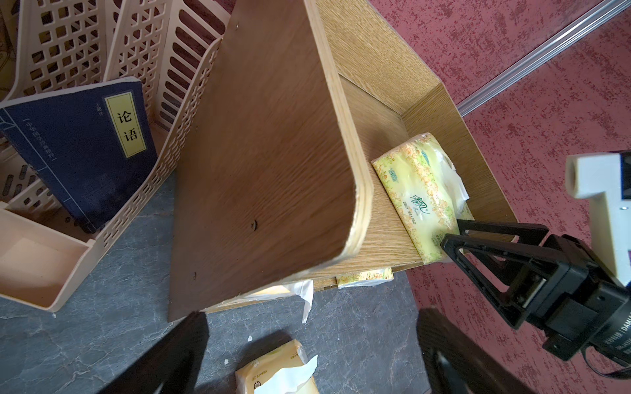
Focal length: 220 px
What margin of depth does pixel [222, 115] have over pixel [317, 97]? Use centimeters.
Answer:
12.0
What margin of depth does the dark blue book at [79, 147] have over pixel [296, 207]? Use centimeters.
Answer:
15.9
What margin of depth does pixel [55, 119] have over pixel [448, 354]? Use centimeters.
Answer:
15.9
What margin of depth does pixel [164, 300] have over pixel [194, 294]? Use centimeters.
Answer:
11.1
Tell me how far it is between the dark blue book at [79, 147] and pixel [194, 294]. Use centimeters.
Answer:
22.0
